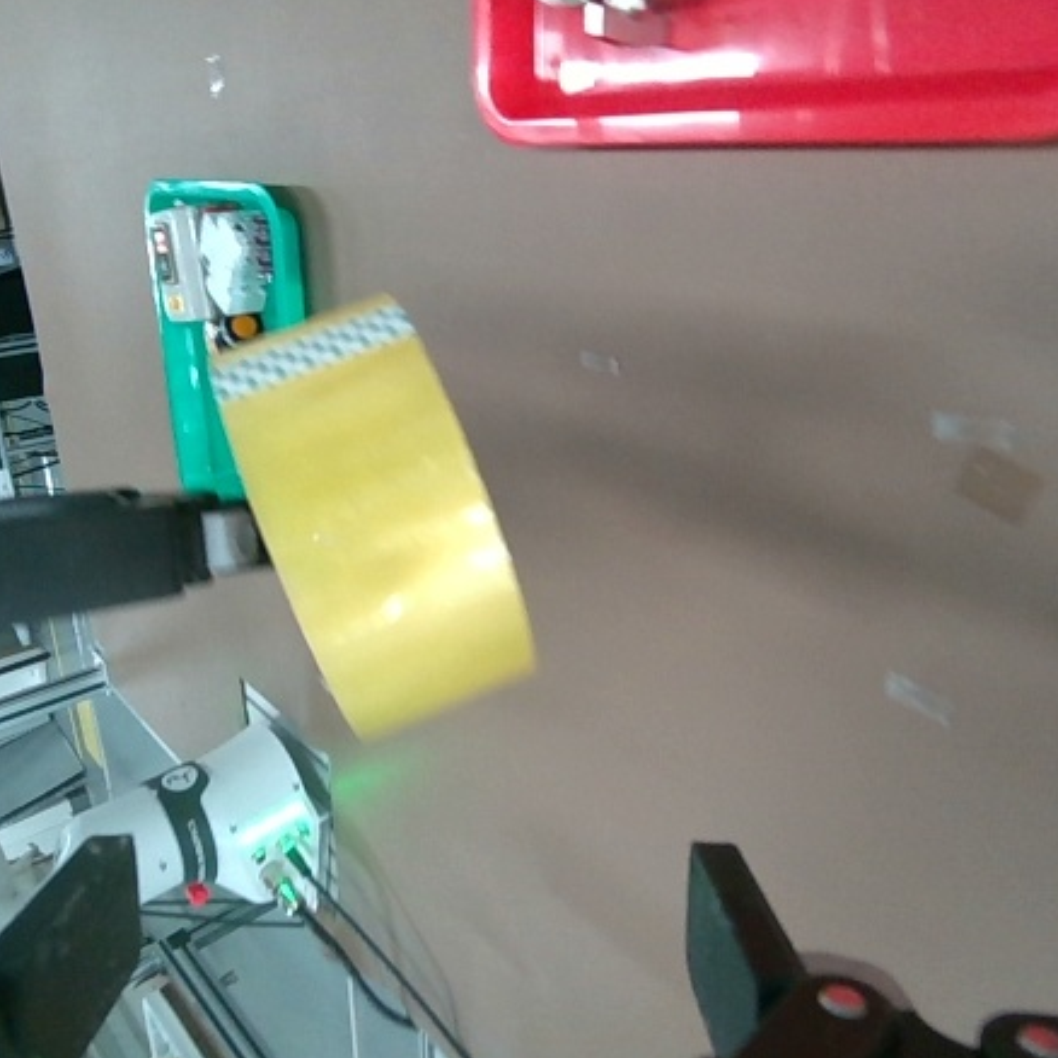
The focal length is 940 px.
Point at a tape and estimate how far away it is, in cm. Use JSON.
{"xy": [373, 515], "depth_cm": 19.6}
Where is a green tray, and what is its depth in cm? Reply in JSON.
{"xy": [206, 467], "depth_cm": 98.3}
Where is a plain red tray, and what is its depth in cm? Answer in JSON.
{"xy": [841, 39], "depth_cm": 38.4}
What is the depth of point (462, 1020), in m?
0.890
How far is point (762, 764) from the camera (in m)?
0.521
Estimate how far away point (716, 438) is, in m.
0.488
